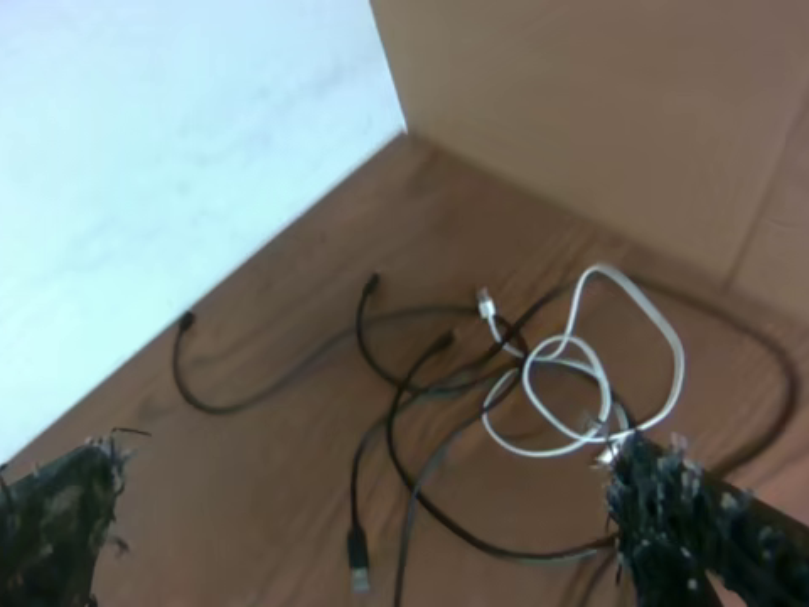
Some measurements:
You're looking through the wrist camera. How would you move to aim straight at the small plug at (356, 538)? Right by 4 mm / down by 286 mm
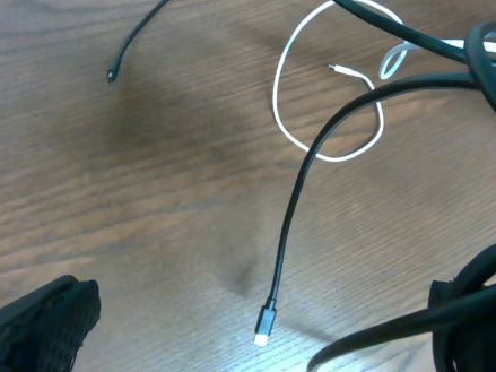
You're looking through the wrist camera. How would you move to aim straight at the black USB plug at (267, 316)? Right by 1 mm / down by 161 mm
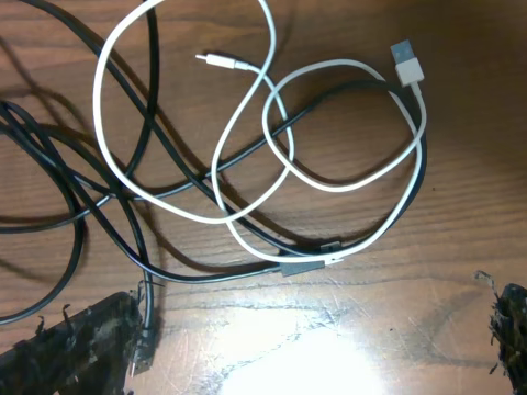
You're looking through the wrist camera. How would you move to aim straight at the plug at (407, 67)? Right by 59 mm / up by 53 mm
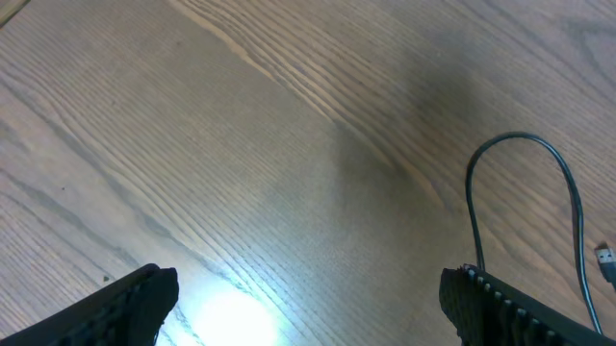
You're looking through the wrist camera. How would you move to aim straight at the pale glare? Left by 70 mm / down by 184 mm
